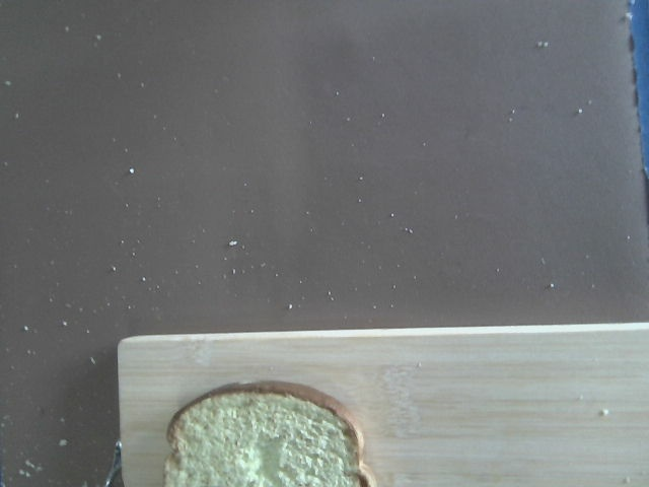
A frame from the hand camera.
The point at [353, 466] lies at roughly 23.1 centimetres from the camera.
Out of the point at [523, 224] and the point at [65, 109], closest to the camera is the point at [523, 224].
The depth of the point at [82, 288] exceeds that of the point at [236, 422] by 5.8 centimetres.
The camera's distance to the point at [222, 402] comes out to 24.1 centimetres.
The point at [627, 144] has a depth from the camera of 25.0 centimetres.
